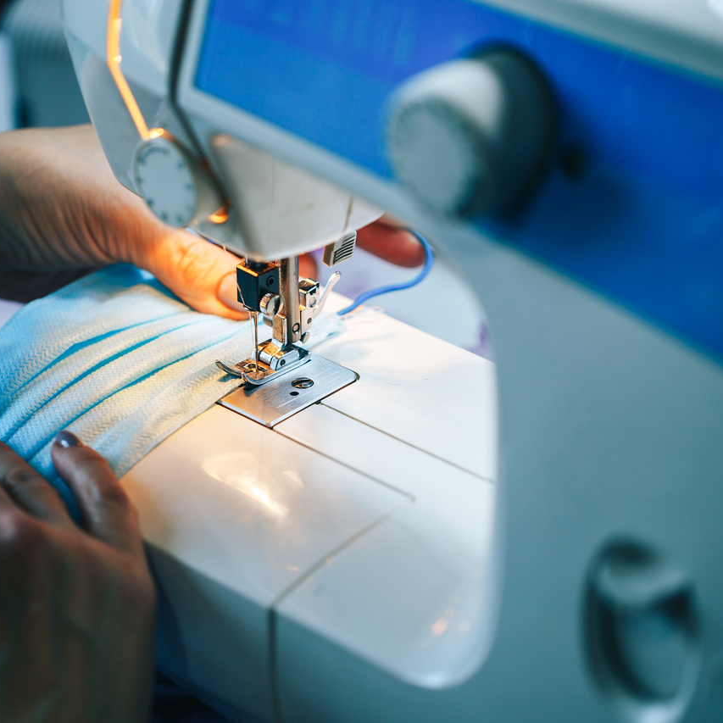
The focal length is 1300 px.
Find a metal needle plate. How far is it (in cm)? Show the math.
Pixel: (290, 391)
Opposite edges: (228, 408), (350, 370)
Apparent size = √((350 − 228)² + (408 − 370)²) = 128 px
True size ≈ 3.9 cm
Depth = focal length × true size / apparent size = 1300 × 3.9 / 128 = 39.6 cm
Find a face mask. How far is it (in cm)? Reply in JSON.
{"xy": [63, 382], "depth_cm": 39.0}
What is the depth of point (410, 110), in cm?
27.3
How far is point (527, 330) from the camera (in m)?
0.291
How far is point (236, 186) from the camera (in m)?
0.343
